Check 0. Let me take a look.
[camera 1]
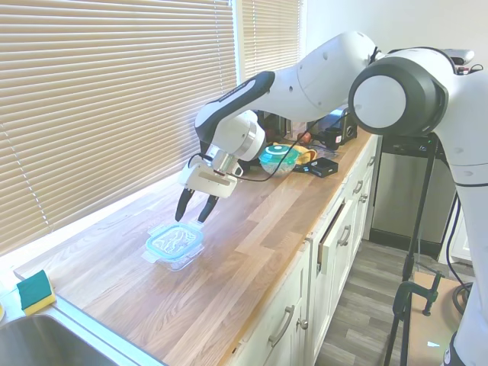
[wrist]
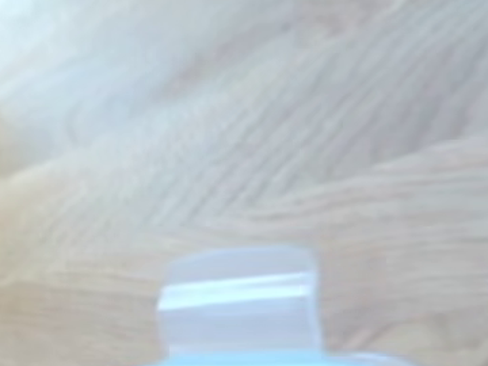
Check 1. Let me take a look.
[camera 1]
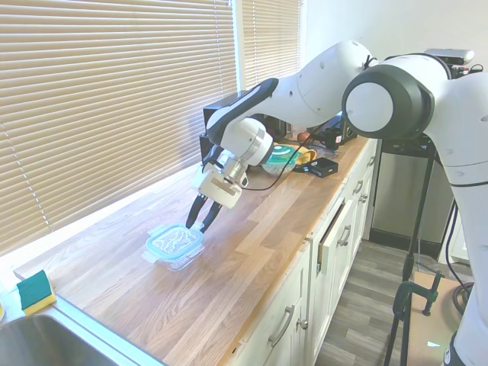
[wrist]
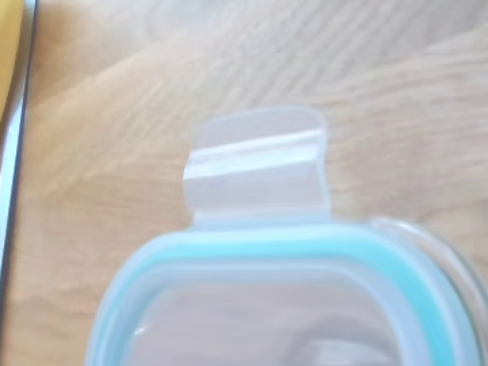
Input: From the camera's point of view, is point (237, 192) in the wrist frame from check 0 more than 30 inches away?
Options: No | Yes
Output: No
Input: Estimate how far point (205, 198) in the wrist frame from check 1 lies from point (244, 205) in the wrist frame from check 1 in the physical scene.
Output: 0.5 inches
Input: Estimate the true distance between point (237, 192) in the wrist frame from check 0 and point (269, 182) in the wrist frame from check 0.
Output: 0.6 inches
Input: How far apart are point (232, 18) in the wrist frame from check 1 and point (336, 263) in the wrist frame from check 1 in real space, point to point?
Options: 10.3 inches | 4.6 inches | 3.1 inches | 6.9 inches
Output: 6.9 inches
